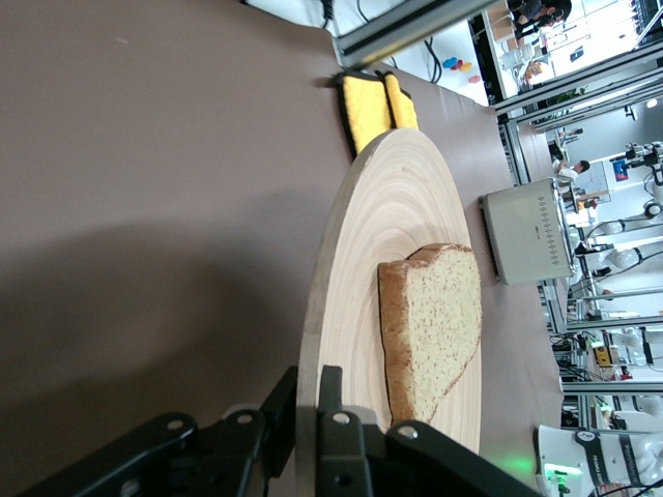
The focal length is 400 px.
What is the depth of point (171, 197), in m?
0.278
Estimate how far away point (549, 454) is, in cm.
105.2
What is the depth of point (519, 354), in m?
1.105
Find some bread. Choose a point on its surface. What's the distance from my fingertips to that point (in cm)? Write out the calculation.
Where the fingertips would meet: pixel (309, 404), depth ≈ 16.4 cm
Bread: pixel (429, 290), depth ≈ 24.5 cm
Forward = object depth - fingertip depth = 24.5 - 16.4 = 8.1 cm
Right of the fingertips ≈ 6.8 cm
Down from the fingertips ≈ -3.9 cm
Distance = √(forward² + right² + down²) = √(8.1² + 6.8² + (-3.9)²) = 11.3 cm
